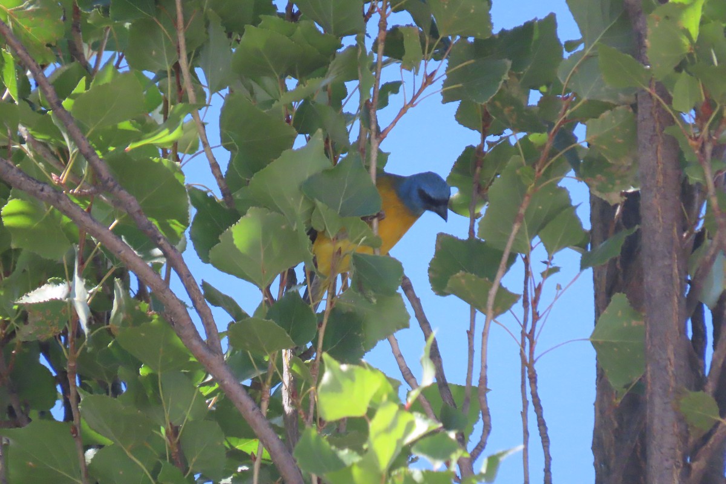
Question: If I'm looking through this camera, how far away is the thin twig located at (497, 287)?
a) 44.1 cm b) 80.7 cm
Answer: b) 80.7 cm

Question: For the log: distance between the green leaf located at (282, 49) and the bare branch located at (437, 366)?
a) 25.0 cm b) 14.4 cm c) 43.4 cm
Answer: a) 25.0 cm

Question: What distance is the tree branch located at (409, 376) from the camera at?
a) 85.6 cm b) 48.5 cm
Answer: a) 85.6 cm

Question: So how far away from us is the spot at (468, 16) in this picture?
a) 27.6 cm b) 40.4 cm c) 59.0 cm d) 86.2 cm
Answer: d) 86.2 cm

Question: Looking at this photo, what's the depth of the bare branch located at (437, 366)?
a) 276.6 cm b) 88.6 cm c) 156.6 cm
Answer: b) 88.6 cm

